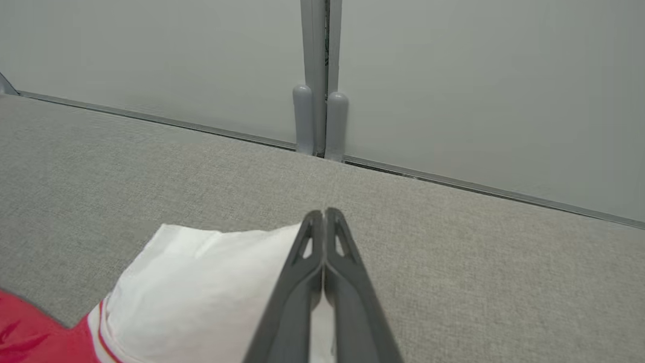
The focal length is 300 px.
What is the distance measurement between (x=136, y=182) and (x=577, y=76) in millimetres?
595

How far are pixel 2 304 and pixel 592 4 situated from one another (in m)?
0.66

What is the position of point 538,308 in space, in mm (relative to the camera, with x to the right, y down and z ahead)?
(152, 90, 205)

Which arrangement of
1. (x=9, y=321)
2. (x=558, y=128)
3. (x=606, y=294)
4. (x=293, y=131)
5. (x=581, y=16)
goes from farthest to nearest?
(x=293, y=131) > (x=558, y=128) > (x=581, y=16) > (x=606, y=294) > (x=9, y=321)

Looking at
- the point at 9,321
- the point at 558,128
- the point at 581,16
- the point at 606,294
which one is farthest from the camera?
the point at 558,128

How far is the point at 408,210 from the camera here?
263mm

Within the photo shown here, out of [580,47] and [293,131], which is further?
[293,131]

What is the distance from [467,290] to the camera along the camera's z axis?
8.34 inches

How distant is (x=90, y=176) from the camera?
0.903 ft

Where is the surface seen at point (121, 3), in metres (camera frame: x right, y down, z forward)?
(-0.387, -0.343, 0.566)

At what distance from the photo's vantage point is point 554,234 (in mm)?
252

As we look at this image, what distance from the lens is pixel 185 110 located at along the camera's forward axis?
747mm

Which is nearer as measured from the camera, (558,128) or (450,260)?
(450,260)

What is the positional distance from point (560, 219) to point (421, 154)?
388 millimetres

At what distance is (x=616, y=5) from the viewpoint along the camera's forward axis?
1.189 feet

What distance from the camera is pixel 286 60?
22.22 inches

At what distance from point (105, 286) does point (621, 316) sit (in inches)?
14.45

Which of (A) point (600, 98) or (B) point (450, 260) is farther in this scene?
(A) point (600, 98)

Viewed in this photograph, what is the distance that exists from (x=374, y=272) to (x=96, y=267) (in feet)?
0.67

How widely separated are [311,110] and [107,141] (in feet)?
1.27

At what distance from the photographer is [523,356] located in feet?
0.60

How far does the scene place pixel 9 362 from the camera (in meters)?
0.16

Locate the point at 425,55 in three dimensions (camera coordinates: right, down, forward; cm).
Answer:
(16.4, -20.1, 48.3)
